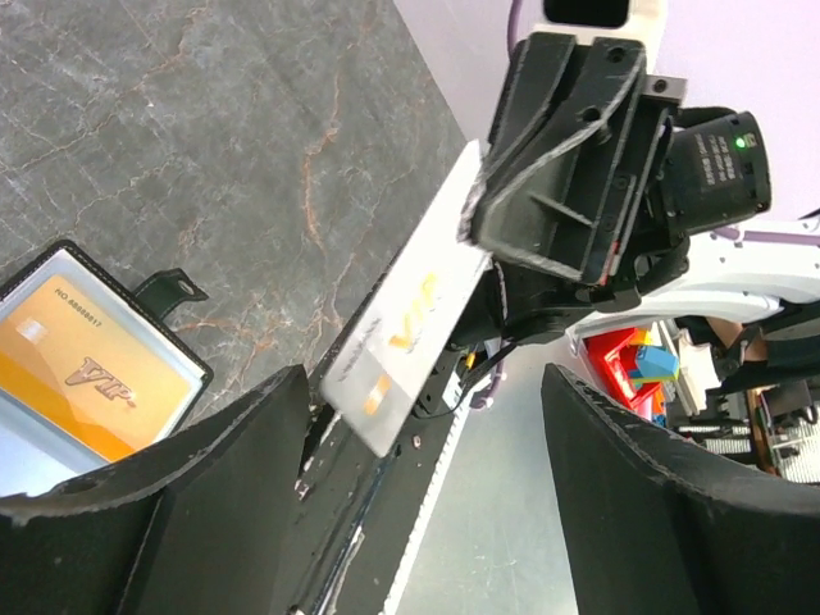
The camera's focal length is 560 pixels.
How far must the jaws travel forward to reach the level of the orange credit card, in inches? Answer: 2.4
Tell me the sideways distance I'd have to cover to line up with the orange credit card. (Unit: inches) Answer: left 6.5
